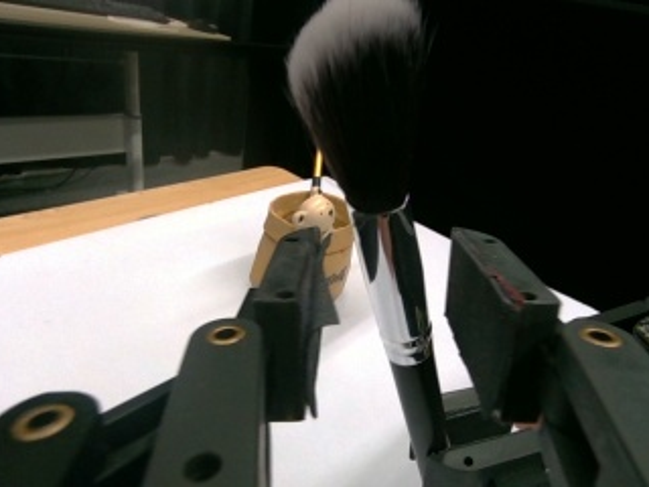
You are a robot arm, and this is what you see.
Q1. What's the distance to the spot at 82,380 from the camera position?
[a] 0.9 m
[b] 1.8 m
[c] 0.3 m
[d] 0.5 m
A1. [c] 0.3 m

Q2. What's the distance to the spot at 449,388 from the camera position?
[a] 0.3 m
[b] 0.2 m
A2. [a] 0.3 m

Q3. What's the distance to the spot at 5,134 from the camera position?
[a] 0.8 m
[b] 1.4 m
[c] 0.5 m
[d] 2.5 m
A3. [b] 1.4 m

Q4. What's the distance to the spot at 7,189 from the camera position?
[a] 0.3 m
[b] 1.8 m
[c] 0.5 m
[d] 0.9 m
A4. [b] 1.8 m

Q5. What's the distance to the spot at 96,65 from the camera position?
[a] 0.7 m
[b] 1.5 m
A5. [b] 1.5 m

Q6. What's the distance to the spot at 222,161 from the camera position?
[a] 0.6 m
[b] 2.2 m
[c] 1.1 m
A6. [b] 2.2 m

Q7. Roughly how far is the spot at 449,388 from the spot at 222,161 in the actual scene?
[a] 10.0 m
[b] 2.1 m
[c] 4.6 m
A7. [b] 2.1 m

